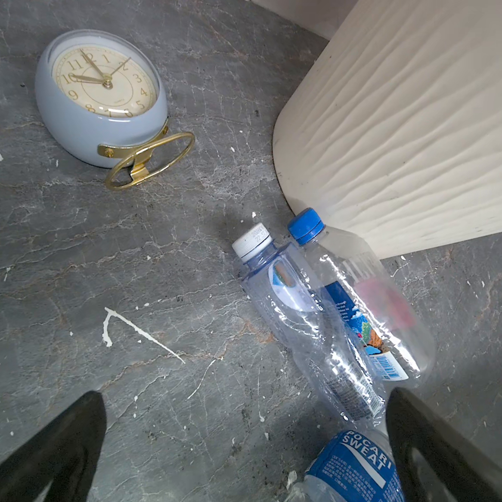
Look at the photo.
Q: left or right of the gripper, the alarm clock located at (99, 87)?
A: left
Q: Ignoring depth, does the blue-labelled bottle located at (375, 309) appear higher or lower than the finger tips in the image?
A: higher
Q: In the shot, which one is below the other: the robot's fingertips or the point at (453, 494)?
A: the point at (453, 494)
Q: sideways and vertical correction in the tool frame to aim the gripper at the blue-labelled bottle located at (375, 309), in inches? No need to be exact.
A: right: 4 in / down: 3 in
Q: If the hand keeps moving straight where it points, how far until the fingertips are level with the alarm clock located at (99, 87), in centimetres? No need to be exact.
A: approx. 16 cm
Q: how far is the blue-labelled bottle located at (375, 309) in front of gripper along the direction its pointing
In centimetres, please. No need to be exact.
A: approx. 14 cm
